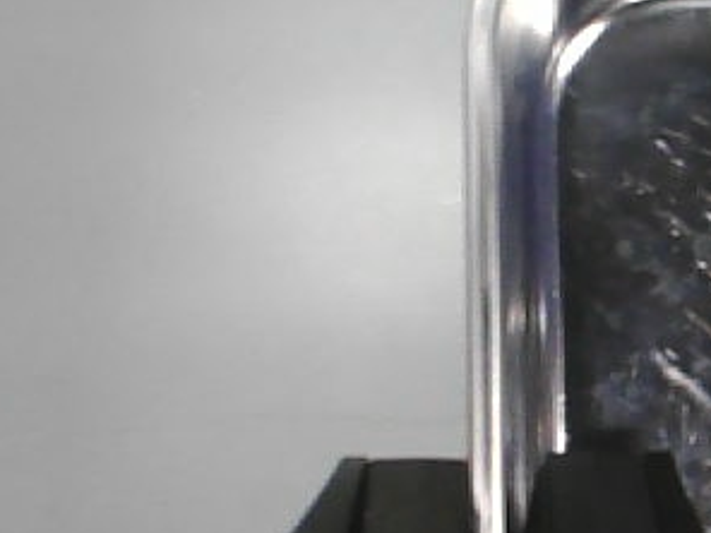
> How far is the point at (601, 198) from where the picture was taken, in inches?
5.1
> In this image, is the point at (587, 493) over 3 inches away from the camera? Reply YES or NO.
YES.
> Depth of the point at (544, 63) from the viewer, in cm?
14.3
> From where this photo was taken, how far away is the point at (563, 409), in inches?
5.2
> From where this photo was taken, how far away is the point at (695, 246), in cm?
12.3
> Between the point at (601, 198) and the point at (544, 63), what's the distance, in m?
0.022
